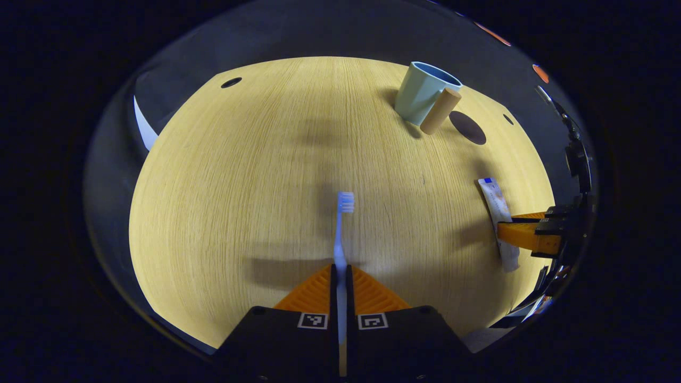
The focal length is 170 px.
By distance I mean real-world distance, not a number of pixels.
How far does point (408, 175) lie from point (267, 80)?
0.340m

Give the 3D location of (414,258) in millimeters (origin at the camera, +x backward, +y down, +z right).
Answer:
(-152, 75, 77)

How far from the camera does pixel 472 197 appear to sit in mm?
180

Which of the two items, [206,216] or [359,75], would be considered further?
[359,75]

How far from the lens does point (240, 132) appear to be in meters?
0.195

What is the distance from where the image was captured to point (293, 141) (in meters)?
0.191

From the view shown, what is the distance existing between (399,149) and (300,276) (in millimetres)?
195

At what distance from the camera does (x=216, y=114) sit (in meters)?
0.211

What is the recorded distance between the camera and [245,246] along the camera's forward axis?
146mm

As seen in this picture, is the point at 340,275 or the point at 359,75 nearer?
the point at 340,275

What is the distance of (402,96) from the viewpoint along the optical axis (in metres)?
0.196

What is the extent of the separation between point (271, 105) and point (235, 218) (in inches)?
7.78

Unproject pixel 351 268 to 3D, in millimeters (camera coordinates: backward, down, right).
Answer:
(-123, 67, 10)

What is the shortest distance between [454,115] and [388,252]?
30.8cm

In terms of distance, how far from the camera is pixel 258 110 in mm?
211

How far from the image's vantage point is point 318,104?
0.715ft

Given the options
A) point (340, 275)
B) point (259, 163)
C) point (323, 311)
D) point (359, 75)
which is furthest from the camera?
point (359, 75)

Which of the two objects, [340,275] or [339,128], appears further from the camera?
[339,128]

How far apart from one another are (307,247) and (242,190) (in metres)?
0.099

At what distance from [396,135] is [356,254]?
17.1 cm

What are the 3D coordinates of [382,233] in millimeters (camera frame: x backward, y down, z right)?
(-159, 44, 42)

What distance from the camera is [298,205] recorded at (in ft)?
0.538

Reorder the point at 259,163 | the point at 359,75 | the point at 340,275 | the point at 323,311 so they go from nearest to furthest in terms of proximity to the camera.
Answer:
the point at 323,311
the point at 340,275
the point at 259,163
the point at 359,75
